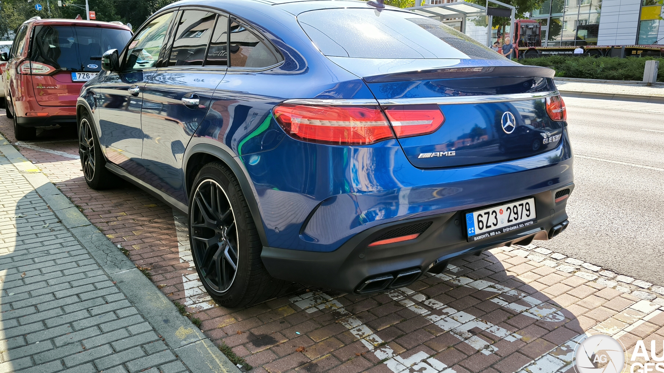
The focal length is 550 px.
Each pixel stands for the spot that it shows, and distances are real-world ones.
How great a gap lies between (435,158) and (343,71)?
0.59 metres

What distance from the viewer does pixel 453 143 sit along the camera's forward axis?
259cm

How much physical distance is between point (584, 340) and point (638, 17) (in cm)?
3524

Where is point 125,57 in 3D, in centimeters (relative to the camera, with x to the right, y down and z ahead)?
(-177, -111, 473)

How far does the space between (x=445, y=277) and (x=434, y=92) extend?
1.59m

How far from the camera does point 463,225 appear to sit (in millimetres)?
2680

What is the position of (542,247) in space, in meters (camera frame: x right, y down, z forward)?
(1.65, 0.48, 4.36)

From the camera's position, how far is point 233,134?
115 inches

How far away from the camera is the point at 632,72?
71.5 feet

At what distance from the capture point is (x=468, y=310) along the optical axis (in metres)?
3.23

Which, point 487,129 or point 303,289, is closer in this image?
point 487,129

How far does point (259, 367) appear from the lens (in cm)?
265

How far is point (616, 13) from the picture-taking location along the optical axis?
33225mm

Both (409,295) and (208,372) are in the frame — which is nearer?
(208,372)

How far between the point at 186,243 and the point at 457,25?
2593 centimetres

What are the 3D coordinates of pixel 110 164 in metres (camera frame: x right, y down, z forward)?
(-2.10, -0.21, 5.25)

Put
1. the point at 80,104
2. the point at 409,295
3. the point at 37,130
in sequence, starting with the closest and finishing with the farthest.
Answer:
the point at 409,295, the point at 80,104, the point at 37,130

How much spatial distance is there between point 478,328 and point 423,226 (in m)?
0.84

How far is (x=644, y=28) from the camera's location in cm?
3217

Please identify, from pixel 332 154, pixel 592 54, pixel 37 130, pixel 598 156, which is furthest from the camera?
pixel 592 54

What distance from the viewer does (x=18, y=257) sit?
13.1 ft

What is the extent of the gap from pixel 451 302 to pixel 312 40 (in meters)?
1.74

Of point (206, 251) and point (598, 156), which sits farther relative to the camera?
point (598, 156)
